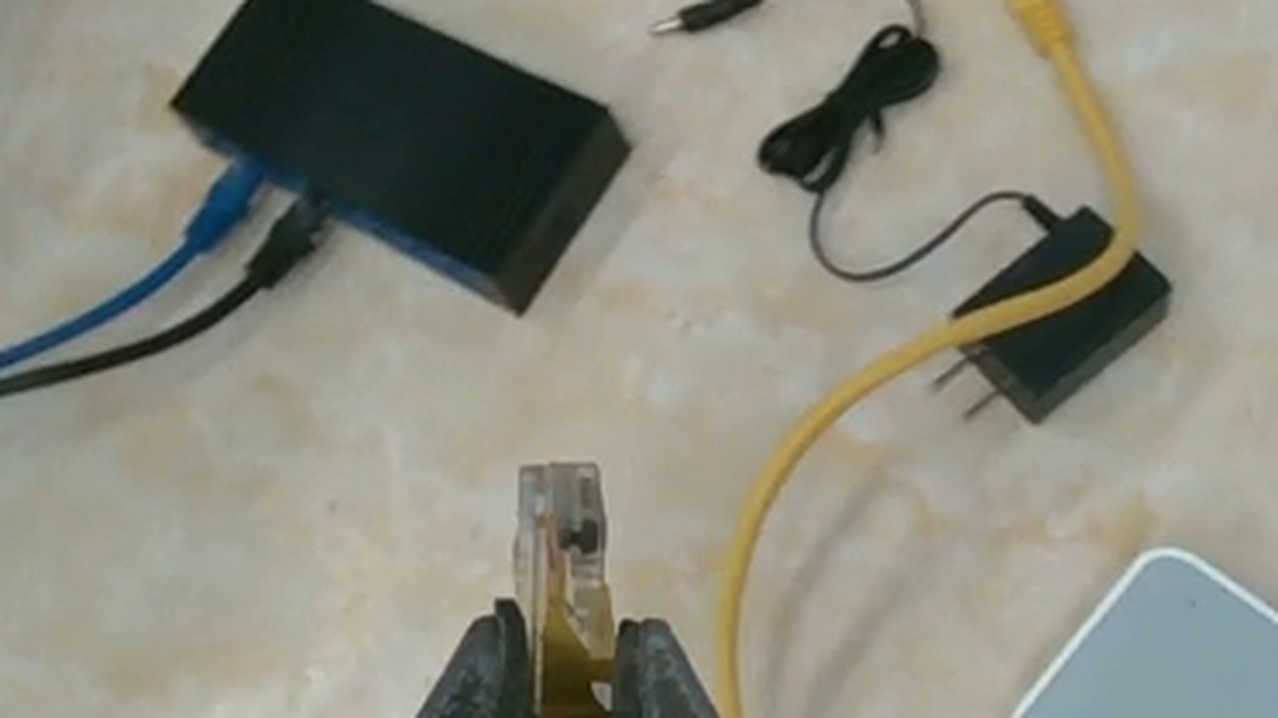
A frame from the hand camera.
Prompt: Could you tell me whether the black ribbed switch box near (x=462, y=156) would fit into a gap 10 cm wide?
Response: yes

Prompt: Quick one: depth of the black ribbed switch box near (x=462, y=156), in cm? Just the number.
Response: 45.6

